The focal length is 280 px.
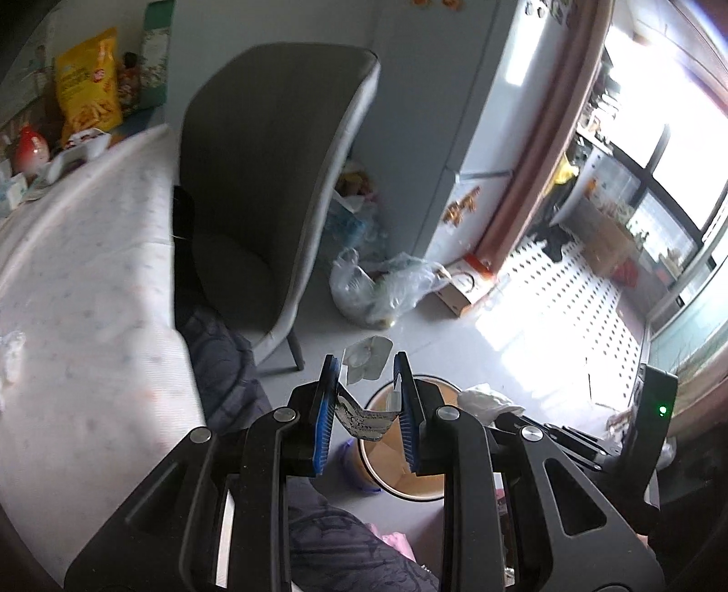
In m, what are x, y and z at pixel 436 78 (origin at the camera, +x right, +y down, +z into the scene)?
(0.216, -0.632, 0.633)

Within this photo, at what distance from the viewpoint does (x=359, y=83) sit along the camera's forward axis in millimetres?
296

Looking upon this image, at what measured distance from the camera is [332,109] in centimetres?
31.0

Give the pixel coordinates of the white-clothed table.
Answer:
(82,273)

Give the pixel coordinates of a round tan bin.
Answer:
(410, 474)

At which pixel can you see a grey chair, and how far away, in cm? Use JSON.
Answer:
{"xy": [269, 182], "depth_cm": 45.4}

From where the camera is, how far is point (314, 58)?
0.355 metres

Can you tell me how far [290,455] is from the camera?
6.5 cm

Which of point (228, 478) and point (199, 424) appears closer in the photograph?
point (228, 478)

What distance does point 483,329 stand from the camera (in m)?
1.136

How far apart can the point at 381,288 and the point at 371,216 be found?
0.269m

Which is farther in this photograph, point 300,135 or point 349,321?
point 349,321

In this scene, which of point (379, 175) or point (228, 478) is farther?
point (379, 175)

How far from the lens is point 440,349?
1.033 meters

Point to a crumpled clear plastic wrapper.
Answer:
(367, 423)

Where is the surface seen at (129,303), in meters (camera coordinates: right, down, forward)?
(-0.168, 0.008, 0.149)

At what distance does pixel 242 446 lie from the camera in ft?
0.225

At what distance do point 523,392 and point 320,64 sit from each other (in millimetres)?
1235

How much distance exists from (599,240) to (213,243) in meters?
2.666

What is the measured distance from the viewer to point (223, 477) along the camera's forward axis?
0.061 m

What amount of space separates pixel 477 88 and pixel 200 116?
686 millimetres
